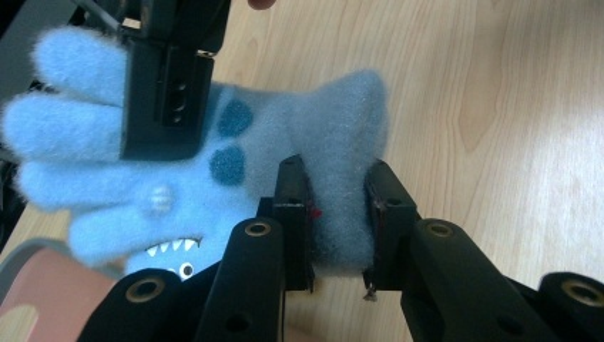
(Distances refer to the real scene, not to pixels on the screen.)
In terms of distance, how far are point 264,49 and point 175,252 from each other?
25.8cm

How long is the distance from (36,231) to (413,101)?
1.439ft

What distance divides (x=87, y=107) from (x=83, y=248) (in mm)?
52

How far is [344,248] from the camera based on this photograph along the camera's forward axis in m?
0.07

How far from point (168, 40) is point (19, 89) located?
5.429ft

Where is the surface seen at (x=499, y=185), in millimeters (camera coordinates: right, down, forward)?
(127, 9, 197)

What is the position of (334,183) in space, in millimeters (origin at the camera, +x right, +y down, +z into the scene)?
(8, 3, 81)

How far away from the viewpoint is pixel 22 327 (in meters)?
0.23

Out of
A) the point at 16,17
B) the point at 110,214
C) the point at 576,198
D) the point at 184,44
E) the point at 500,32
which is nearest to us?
the point at 184,44

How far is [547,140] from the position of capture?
196 millimetres

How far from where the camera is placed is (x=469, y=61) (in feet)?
0.77

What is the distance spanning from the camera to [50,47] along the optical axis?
92 millimetres

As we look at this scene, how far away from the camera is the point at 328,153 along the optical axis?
85 millimetres

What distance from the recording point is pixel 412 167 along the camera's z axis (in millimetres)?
222

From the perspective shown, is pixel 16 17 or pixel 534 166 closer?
pixel 534 166

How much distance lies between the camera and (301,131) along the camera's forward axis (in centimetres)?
9.4

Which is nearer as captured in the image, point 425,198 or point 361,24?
point 425,198

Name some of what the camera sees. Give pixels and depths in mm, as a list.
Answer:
- glove (143, 198): 114 mm
